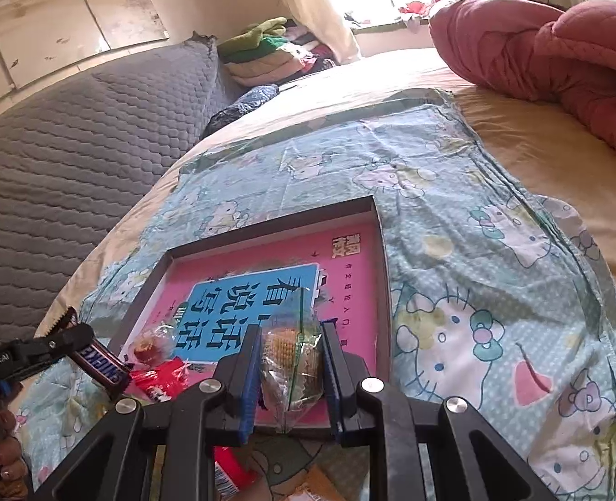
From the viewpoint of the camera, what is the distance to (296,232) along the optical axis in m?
0.326

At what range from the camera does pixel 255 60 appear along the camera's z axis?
58.55 inches

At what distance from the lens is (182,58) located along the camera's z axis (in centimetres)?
114.0

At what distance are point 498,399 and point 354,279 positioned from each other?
0.522ft

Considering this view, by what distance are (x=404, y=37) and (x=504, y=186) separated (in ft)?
8.671

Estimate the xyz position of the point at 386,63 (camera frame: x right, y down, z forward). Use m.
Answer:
(0.366, -0.842, 1.022)

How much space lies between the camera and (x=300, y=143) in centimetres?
56.6

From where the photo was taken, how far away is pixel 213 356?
0.233 metres

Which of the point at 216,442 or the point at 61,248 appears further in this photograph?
the point at 61,248

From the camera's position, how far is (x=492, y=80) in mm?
446

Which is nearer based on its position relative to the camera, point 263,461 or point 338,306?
point 263,461

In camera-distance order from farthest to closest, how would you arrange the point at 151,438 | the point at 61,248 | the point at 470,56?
1. the point at 61,248
2. the point at 470,56
3. the point at 151,438

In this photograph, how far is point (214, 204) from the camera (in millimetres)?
502

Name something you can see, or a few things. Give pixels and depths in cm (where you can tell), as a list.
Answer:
- red packet [227,470]: 12.7 cm
- grey padded headboard [44,159]
- light blue cartoon-print cloth [500,260]: 20.3 cm
- clear-wrapped round biscuit [291,365]

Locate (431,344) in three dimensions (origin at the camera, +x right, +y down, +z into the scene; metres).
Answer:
(0.088, 0.065, 0.177)

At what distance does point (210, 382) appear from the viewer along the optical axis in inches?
2.98

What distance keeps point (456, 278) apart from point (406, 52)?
1.463 m

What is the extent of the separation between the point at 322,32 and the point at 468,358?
8.316 ft
